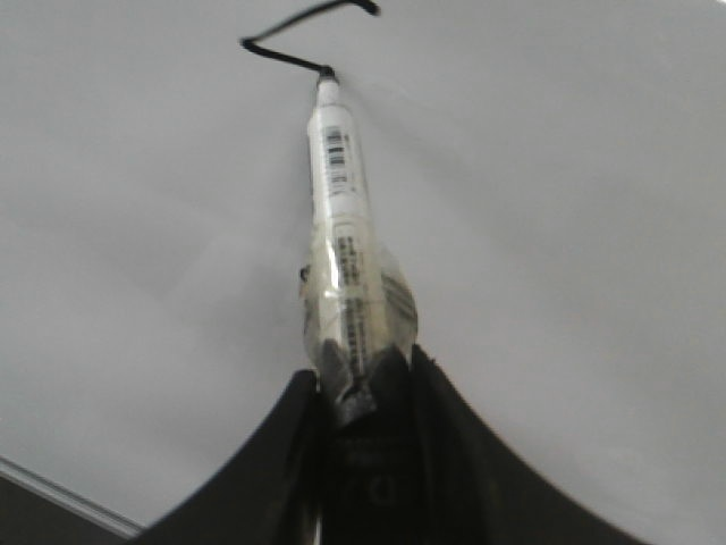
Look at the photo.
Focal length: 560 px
The marker at (342, 217) lies at roughly 119 millimetres from the camera.
distance from the marker at (342, 217) to the spot at pixel (319, 68) is roughly 103 millimetres
Looking through the camera, the spot at pixel (361, 446) is about 88 millimetres away.
The camera depth at the spot at pixel (538, 105) is 191 millimetres.
The distance between the lens and the spot at pixel (262, 106) is 209 millimetres.
The vector from the spot at pixel (694, 429) to the spot at pixel (538, 105) has a length of 137 millimetres.
The actual distance between the spot at pixel (168, 505) and the spot at pixel (262, 106) is close to 236 millimetres.
